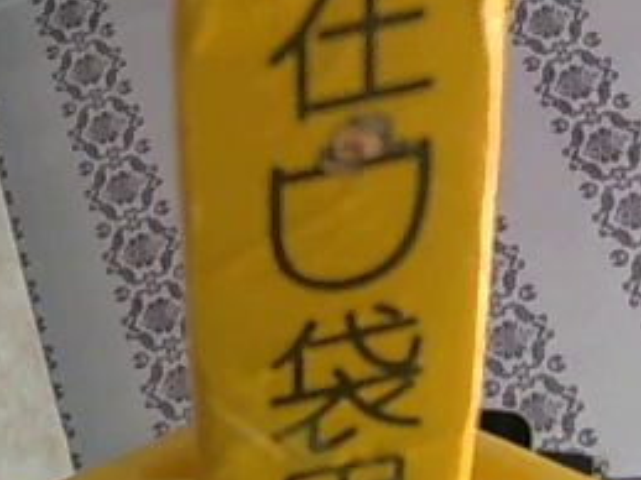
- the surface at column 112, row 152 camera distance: 34.5 in
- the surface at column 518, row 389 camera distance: 31.0 in
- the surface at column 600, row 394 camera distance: 30.6 in
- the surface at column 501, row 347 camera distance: 31.3 in
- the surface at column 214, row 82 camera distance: 1.6 in
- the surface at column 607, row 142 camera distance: 31.6 in
